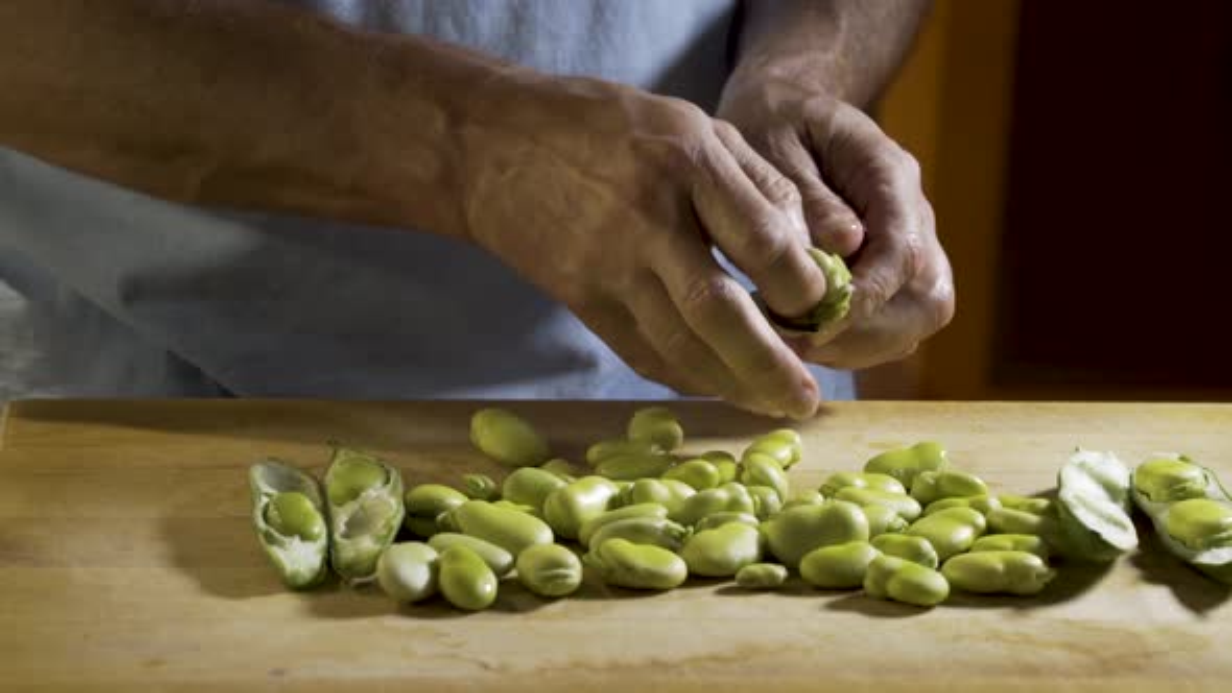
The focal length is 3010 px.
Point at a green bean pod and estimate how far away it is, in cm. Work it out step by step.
Position in the image: (362, 512)
Endpoints: (358, 583), (364, 453)
Span in pixels = √((364 - 358)² + (583 - 453)²) = 130 px
Actual span ≈ 5.0 cm
Depth = focal length × actual span / span in pixels = 3010 × 5.0 / 130 = 115.8 cm
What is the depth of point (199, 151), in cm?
127.8
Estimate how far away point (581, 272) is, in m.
1.227
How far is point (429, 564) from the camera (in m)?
1.112
